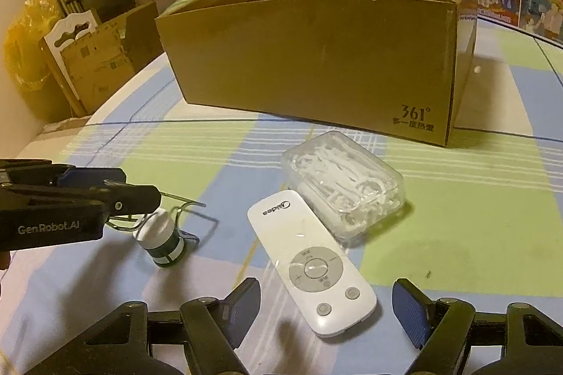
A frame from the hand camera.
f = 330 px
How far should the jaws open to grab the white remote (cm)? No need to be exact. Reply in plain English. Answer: Best guess: 4 cm.
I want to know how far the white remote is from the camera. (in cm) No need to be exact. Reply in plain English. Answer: Close to 18 cm.
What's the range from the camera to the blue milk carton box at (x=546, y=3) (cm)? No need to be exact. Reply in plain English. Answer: That's 39 cm.
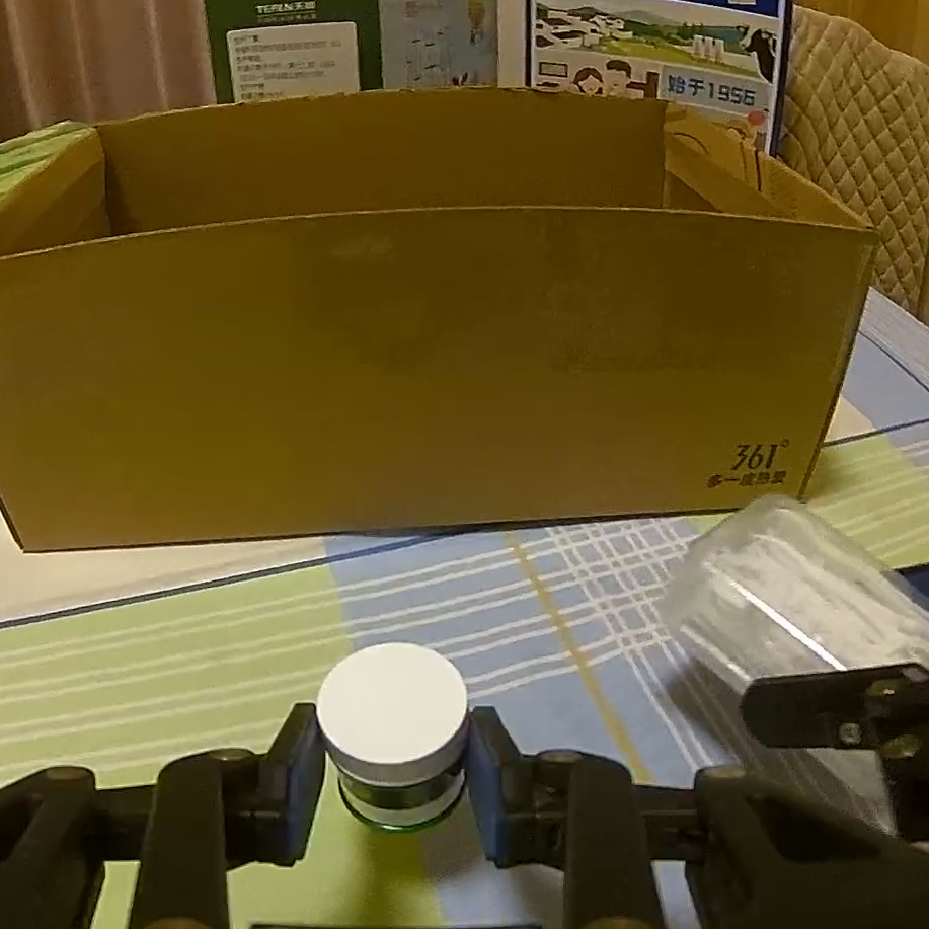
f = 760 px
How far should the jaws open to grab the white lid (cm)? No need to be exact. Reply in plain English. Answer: Best guess: 3 cm.
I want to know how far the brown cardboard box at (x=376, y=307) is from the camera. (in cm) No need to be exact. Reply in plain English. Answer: Close to 22 cm.
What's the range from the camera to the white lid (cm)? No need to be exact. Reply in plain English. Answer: That's 14 cm.
